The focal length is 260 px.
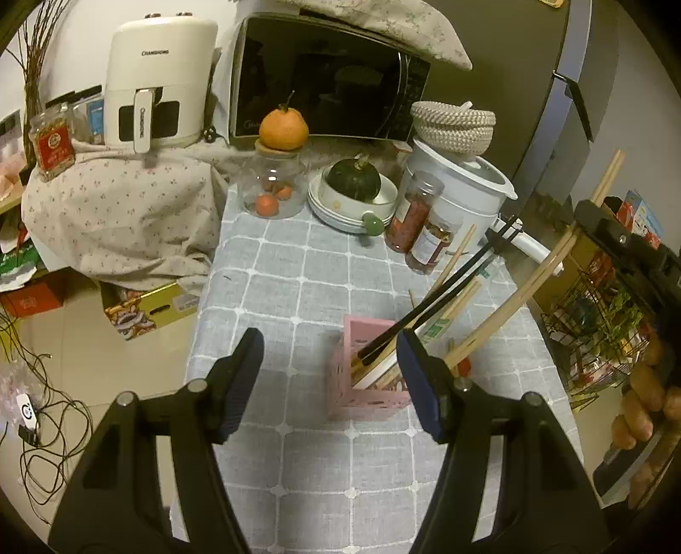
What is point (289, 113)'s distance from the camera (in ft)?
1.16

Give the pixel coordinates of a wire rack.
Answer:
(596, 324)

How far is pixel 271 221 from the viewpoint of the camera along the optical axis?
0.45 meters

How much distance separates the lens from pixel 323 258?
415 mm

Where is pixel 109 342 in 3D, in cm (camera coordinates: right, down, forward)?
(-57.6, 19.6, 48.6)

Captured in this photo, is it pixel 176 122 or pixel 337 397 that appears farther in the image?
pixel 176 122

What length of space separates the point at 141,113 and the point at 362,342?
0.47m

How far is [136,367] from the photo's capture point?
475 mm

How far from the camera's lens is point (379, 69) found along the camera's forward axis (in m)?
0.43

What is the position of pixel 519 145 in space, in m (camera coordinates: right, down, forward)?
(0.488, -0.315, 0.483)

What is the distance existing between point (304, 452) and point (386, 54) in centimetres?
67.6

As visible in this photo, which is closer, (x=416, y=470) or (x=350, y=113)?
(x=416, y=470)

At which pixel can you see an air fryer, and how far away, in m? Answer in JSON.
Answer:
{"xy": [157, 80], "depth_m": 0.297}

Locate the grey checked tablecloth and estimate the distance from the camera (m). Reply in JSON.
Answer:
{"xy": [298, 272], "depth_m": 0.380}

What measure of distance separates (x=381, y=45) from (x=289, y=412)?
2.100 feet

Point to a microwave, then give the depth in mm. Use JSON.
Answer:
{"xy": [324, 80], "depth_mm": 409}

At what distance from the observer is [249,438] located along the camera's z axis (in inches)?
8.32

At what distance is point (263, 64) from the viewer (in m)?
0.34

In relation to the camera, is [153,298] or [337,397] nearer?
[337,397]

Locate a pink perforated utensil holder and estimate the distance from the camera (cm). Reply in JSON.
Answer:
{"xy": [346, 385], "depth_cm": 18.2}

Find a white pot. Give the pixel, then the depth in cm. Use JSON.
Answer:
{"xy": [464, 188], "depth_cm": 38.6}

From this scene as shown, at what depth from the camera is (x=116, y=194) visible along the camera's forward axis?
35.7 cm

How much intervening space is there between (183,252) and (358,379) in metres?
0.48
